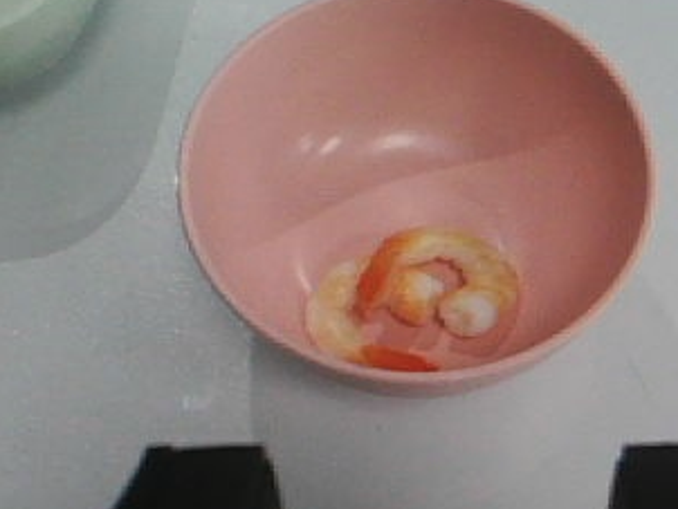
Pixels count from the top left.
### How far off is the surface at (589,335) from the surface at (385,113)?
a. 49 millimetres
b. 24 millimetres
c. 195 millimetres
d. 97 millimetres
d.

### Estimate the true distance between the surface at (539,45) and the surface at (227,178).
a. 23 millimetres
b. 48 millimetres
c. 103 millimetres
c.

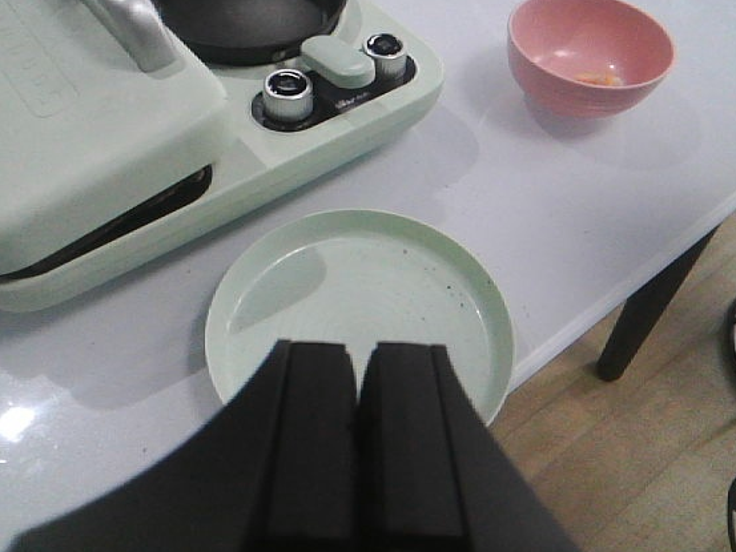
### How far off is the surface at (443,20) from the surface at (88,241)?
a. 227 millimetres
b. 417 millimetres
b.

### Estimate the true distance between the surface at (217,165) and the surface at (31,108).
a. 231 millimetres
b. 107 millimetres
c. 495 millimetres
b.

